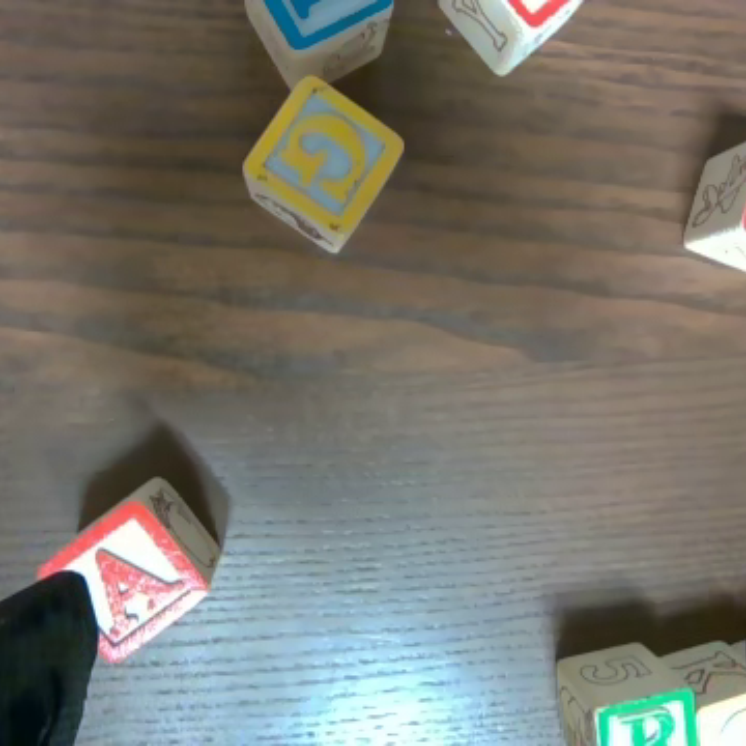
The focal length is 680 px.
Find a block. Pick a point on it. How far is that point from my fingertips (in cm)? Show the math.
Where the fingertips would meet: at (410, 612), depth ~ 9.5 cm
Block: at (324, 156), depth ~ 16.6 cm
Ahead = object depth - fingertip depth = 16.6 - 9.5 = 7.1 cm
Right of the fingertips ~ -2.2 cm
Down from the fingertips ~ -8.7 cm
Straight-line distance = sqrt(ahead**2 + right**2 + down**2) = sqrt(7.1**2 + (-2.2)**2 + (-8.7)**2) = 11.4 cm
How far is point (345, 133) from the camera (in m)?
0.17
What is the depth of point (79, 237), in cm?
18.6
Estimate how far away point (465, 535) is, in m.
0.21
